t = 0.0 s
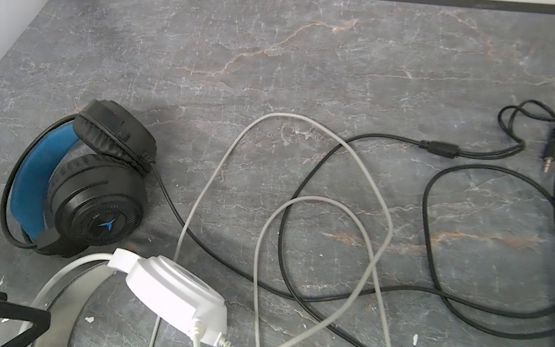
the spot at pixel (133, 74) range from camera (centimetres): 45
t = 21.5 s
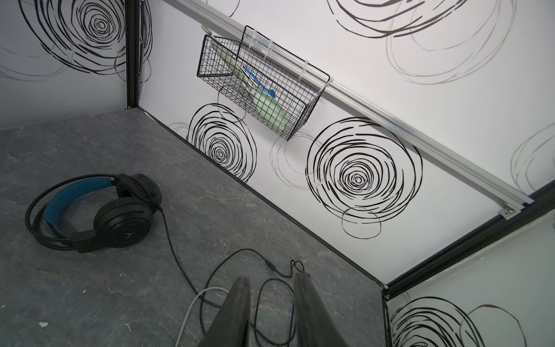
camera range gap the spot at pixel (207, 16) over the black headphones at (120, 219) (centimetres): 18
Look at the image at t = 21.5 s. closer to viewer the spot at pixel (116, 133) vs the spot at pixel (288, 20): spot at pixel (288, 20)
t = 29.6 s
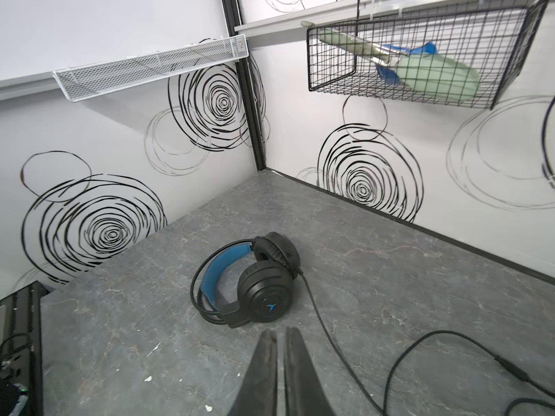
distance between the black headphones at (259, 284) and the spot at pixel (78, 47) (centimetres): 62
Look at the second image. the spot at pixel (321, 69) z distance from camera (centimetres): 49
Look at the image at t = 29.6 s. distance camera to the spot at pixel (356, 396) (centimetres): 32
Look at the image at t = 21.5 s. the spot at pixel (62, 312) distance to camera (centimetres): 32
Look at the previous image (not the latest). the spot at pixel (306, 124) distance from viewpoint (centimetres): 60
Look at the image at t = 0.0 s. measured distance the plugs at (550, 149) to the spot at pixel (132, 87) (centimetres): 49
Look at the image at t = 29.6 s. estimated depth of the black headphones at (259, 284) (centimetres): 37
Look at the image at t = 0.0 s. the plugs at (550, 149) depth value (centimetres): 35
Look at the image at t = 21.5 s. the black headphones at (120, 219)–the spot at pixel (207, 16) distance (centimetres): 54
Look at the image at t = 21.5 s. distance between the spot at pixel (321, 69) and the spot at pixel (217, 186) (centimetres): 46
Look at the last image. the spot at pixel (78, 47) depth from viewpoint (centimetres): 51
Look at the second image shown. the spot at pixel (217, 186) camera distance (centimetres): 66
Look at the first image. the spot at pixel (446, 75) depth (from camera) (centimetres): 41
